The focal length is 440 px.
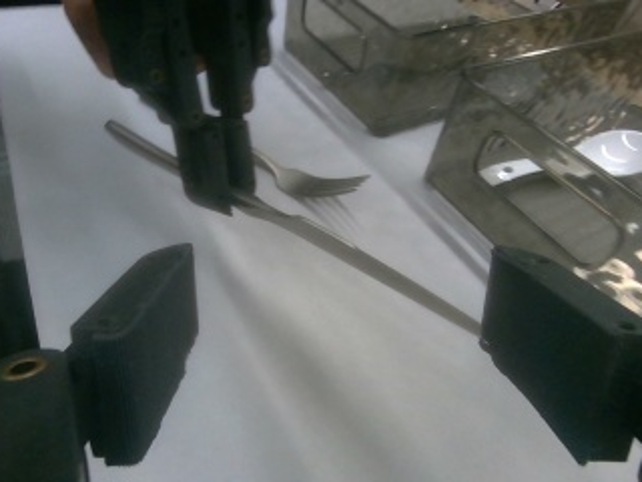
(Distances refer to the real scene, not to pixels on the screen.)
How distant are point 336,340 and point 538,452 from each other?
0.097 meters

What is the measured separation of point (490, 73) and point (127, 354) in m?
0.259

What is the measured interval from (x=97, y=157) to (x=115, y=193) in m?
0.037

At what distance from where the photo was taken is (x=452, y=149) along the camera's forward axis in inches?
10.41

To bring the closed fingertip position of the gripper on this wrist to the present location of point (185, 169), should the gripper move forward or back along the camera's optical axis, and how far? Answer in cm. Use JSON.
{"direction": "forward", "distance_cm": 7.4}

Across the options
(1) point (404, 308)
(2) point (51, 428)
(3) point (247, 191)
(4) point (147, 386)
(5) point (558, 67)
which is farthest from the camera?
(5) point (558, 67)

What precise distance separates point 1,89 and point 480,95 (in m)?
0.322

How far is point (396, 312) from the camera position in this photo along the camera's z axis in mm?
224

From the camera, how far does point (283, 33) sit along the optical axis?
1.347 feet

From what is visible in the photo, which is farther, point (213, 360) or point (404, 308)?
point (404, 308)

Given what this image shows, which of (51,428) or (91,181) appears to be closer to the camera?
(51,428)

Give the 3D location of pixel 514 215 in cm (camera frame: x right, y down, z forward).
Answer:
(10.5, -1.4, 24.1)

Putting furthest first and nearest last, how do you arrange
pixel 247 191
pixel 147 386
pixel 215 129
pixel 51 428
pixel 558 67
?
pixel 558 67 → pixel 247 191 → pixel 215 129 → pixel 147 386 → pixel 51 428

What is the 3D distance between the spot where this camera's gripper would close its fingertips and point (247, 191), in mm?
104

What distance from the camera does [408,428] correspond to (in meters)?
0.186

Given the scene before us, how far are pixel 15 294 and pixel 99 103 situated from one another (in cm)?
14.7

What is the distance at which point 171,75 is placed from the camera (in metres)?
0.155

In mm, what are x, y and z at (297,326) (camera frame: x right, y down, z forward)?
(-11, 41, 211)

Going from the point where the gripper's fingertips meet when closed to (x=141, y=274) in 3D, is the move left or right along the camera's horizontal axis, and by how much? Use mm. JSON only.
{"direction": "left", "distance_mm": 39}

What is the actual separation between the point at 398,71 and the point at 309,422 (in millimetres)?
219

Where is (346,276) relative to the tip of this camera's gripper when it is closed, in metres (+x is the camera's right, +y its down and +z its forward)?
(0.010, 0.010, 0.123)

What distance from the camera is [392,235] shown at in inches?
10.21

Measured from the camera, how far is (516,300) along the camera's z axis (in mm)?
90

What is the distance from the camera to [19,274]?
31.1 cm

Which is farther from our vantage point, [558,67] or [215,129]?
[558,67]

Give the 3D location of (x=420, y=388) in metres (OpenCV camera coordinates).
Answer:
(0.045, 0.067, 0.199)

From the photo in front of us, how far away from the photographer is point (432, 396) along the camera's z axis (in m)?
0.197
